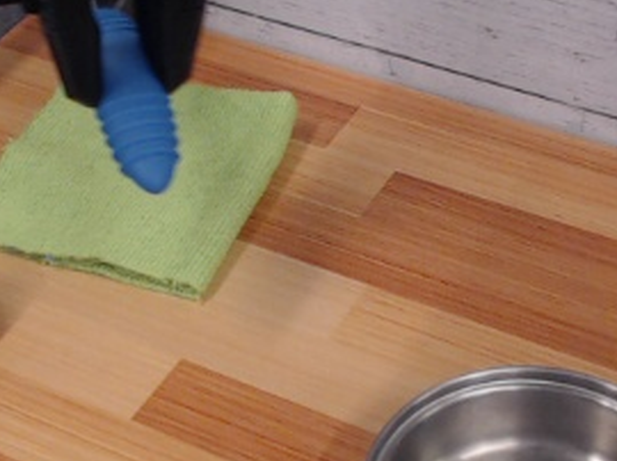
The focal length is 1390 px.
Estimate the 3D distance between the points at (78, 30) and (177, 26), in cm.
3.1
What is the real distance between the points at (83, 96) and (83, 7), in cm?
3.6
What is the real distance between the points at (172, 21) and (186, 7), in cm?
0.6
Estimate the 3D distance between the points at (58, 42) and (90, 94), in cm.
2.6
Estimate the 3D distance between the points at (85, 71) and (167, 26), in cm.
2.9
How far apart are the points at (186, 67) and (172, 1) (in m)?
0.028
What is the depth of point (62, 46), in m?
0.423
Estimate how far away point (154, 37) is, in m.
0.459
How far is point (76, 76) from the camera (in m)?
0.434
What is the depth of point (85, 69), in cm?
43.4
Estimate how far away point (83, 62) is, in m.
0.431
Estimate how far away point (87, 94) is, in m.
0.442
